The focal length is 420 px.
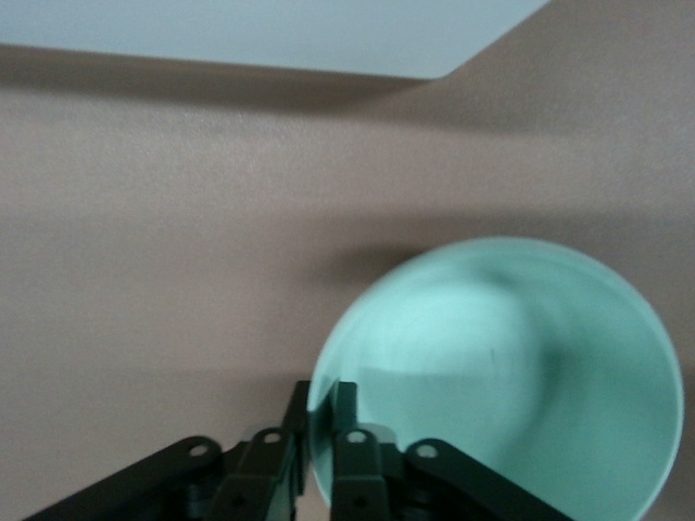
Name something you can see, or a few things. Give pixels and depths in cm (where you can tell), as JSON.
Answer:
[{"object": "clear box", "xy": [272, 33]}, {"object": "bowl", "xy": [510, 370], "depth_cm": 18.5}]

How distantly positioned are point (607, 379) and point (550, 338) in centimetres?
2.5

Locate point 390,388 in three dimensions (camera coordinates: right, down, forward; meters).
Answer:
(0.017, 0.054, 0.184)

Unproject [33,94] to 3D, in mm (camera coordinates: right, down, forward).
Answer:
(-123, -66, 161)

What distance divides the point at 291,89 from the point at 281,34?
34 millimetres

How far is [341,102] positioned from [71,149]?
10.8 centimetres

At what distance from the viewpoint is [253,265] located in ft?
0.57

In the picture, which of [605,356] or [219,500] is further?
[605,356]

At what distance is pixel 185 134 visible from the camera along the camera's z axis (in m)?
0.16

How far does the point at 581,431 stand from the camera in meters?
0.17

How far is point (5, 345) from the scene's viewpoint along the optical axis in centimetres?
18.0

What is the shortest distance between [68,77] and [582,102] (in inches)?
7.76

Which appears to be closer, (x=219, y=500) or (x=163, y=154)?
(x=219, y=500)

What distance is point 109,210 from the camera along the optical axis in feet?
0.56

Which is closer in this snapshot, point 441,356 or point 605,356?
point 605,356

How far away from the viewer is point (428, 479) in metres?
0.10

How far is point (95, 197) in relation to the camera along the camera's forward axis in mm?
168

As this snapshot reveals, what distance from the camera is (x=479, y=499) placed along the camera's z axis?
0.301 ft
